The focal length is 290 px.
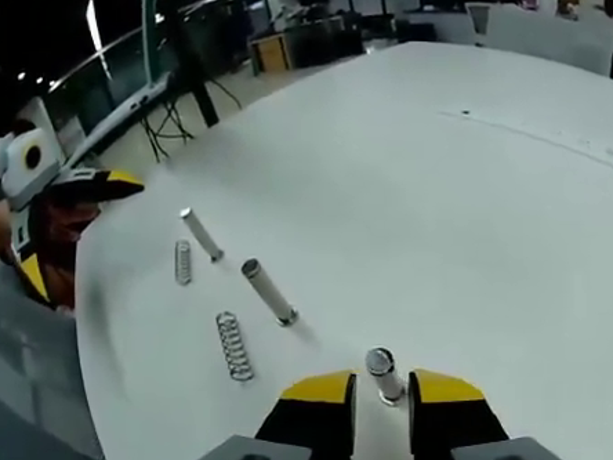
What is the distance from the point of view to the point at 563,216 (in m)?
0.181

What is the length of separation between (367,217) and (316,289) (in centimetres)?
8.3

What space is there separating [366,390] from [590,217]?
0.244 m

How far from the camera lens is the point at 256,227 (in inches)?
11.62

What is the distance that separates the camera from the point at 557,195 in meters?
0.200

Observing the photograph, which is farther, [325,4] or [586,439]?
[325,4]

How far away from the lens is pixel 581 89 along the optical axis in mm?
383

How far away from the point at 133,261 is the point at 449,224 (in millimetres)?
369

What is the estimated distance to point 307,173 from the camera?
13.47 inches

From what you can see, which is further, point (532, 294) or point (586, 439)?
point (532, 294)

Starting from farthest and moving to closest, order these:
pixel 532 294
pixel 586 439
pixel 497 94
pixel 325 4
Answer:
pixel 325 4
pixel 497 94
pixel 532 294
pixel 586 439

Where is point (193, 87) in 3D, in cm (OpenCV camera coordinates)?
(-29.7, -34.9, 63.1)

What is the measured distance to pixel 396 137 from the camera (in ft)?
1.150

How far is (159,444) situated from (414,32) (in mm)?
4870

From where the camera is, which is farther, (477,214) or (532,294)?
(477,214)

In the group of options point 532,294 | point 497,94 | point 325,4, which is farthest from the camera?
point 325,4

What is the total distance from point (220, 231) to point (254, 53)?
524.8cm

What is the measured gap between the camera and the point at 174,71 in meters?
0.582

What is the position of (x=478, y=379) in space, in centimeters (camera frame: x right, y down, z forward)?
(9.3, 8.5, 12.7)

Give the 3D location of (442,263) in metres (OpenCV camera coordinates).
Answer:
(0.098, 0.024, 0.194)

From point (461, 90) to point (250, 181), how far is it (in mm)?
407

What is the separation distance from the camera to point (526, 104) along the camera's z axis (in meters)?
0.354

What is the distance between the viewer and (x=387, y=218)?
24.5 centimetres
